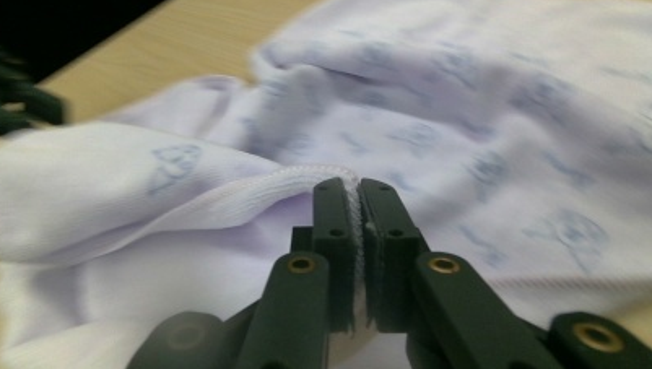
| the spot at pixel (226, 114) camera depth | 0.27 m |
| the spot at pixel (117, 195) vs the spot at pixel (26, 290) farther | the spot at pixel (26, 290) |
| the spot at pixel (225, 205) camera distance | 0.15 m |
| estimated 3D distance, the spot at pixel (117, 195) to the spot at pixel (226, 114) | 0.13 m |
